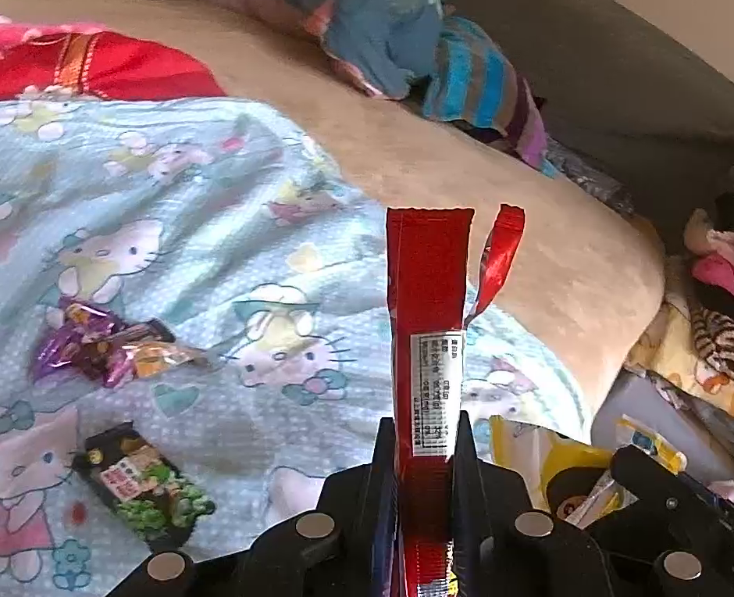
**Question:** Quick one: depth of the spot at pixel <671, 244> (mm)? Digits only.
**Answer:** 1344

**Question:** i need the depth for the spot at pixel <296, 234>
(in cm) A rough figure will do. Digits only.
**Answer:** 43

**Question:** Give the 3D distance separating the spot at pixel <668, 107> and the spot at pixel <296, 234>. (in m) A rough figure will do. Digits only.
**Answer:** 1.45

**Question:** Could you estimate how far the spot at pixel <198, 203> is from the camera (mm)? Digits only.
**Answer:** 425

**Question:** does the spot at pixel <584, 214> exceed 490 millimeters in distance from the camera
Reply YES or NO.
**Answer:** YES.

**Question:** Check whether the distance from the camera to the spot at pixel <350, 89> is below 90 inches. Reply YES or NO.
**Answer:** YES.

